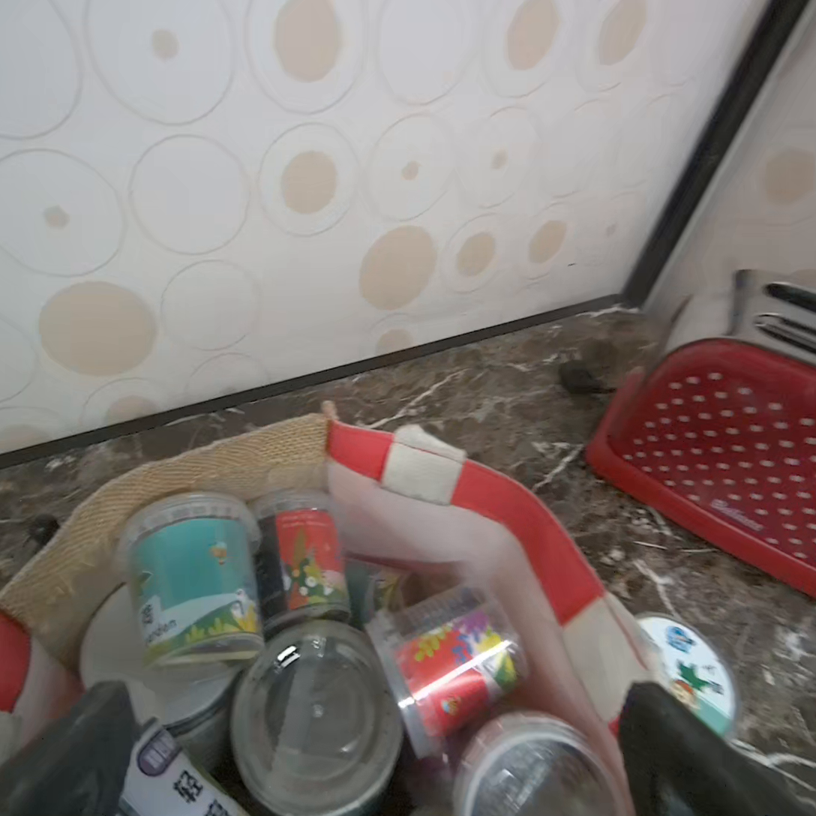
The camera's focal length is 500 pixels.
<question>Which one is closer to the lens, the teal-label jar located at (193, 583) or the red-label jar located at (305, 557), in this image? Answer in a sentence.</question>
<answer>Between the teal-label jar located at (193, 583) and the red-label jar located at (305, 557), the lens is nearest to the teal-label jar.</answer>
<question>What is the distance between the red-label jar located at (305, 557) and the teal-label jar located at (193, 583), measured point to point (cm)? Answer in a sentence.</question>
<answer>The vector from the red-label jar located at (305, 557) to the teal-label jar located at (193, 583) has a length of 6.9 centimeters.</answer>
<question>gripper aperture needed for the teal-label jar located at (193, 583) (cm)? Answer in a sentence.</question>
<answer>The teal-label jar located at (193, 583) measures 5.6 centimeters across.</answer>
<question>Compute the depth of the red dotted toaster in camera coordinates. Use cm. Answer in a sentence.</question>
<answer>In camera coordinates, the red dotted toaster has a depth of 42.6 centimeters.</answer>
